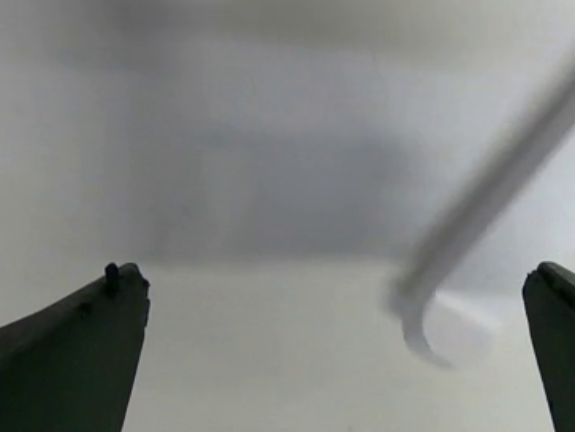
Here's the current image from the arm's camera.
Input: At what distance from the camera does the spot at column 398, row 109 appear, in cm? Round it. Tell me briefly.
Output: It's 20 cm away.
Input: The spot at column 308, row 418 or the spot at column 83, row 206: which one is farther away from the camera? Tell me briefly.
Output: The spot at column 308, row 418 is the more distant one.
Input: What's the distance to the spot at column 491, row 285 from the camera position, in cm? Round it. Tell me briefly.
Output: Approximately 21 cm.
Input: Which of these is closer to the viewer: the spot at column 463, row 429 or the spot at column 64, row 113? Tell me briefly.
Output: The spot at column 64, row 113 sits closer.
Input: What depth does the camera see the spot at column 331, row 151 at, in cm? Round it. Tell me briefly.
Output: It's roughly 21 cm from the lens.
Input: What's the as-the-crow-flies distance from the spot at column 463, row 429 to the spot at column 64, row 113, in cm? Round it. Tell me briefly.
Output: ~21 cm
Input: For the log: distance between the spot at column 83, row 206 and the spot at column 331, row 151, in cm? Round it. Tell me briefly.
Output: My estimate is 9 cm.
